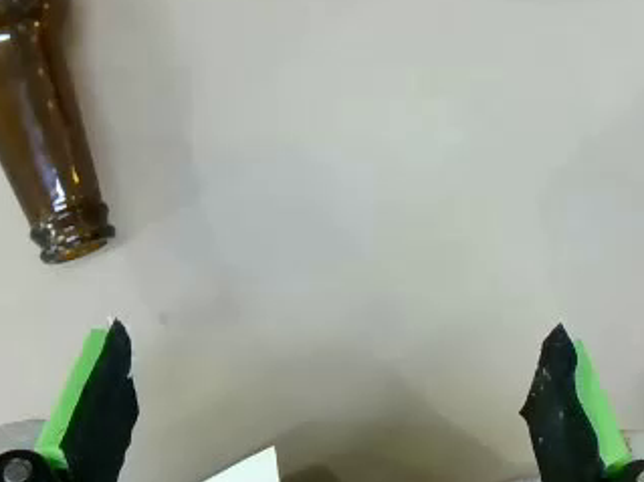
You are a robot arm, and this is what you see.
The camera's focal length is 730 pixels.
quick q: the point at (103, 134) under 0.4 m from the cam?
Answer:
yes
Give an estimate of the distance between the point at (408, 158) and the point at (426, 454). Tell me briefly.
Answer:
roughly 0.100 m
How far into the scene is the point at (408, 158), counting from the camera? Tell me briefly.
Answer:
0.243 m, roughly.
